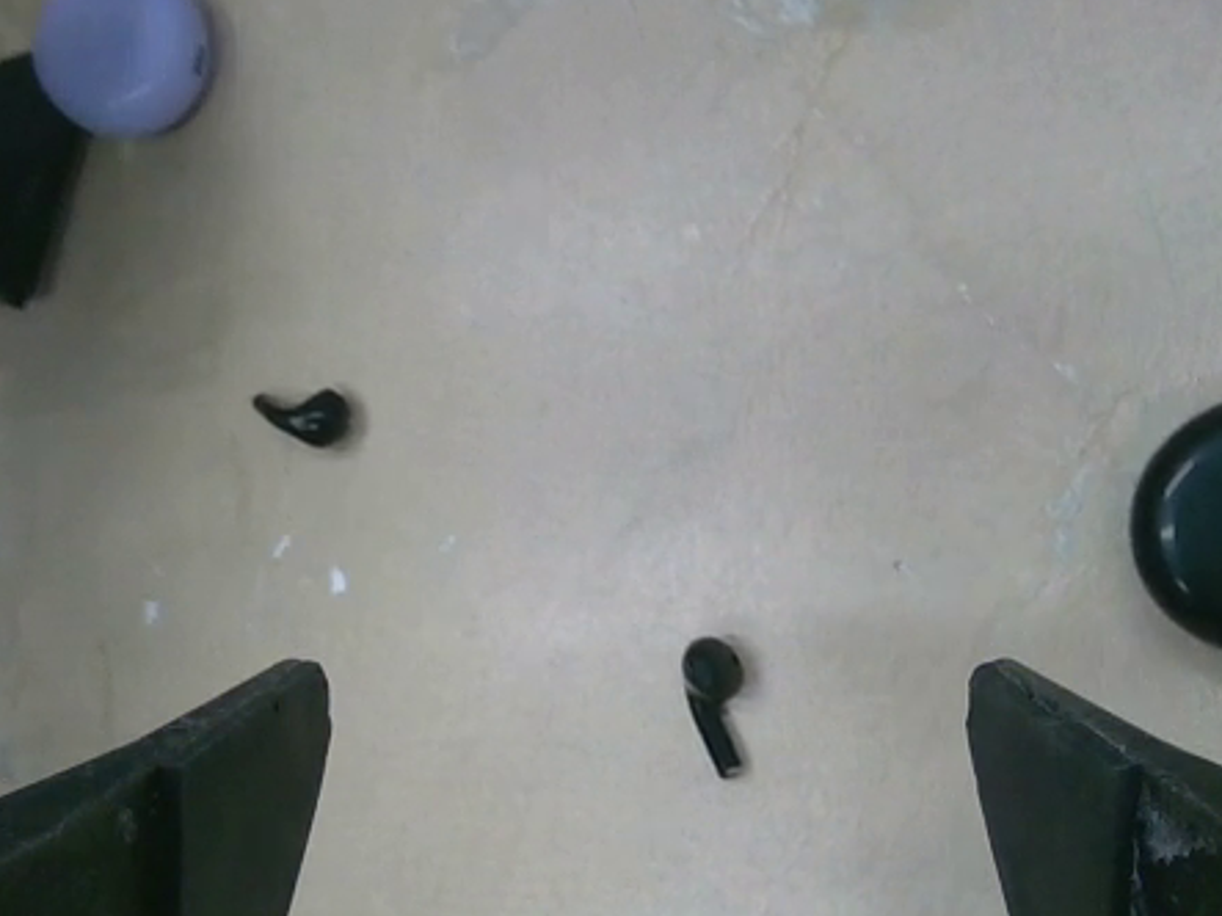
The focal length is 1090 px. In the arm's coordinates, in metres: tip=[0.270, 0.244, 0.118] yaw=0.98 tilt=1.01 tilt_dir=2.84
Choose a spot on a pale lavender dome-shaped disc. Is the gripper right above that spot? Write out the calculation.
Pale lavender dome-shaped disc: at (125, 45)
Going straight down, the gripper lands at: (846, 664)
Error right in the image ≈ -0.192 m
Error up in the image ≈ 0.173 m
Image right, in the arm's axes = (cos(yaw), sin(yaw)) = (cos(0.98), sin(0.98)) = (0.557, 0.830)
Image up, in the arm's axes = (-sin(yaw), cos(yaw)) = (-0.830, 0.557)
Move = error right × image right + error up × image up = -0.192 × (0.557, 0.830) + 0.173 × (-0.830, 0.557) = (-0.251, -0.063) m
New position = tip + move = (0.270, 0.244) + (-0.251, -0.063) = (0.019, 0.181) m
Distance to move = √((-0.251)² + (-0.063)²) = 0.259 m
Lined up (within 0.02 m)? 0.259 ≥ 0.02, so no
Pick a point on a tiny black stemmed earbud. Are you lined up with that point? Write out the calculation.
Tiny black stemmed earbud: at (713, 674)
Going straight down, the gripper lands at: (846, 664)
Error right in the image ≈ -0.028 m
Error up in the image ≈ -0.002 m
Image right, in the arm's axes = (cos(yaw), sin(yaw)) = (cos(0.98), sin(0.98)) = (0.557, 0.830)
Image up, in the arm's axes = (-sin(yaw), cos(yaw)) = (-0.830, 0.557)
Move = error right × image right + error up × image up = -0.028 × (0.557, 0.830) + (-0.002) × (-0.830, 0.557) = (-0.014, -0.024) m
New position = tip + move = (0.270, 0.244) + (-0.014, -0.024) = (0.256, 0.220) m
Distance to move = √((-0.014)² + (-0.024)²) = 0.028 m
Lined up (within 0.02 m)? 0.028 ≥ 0.02, so no
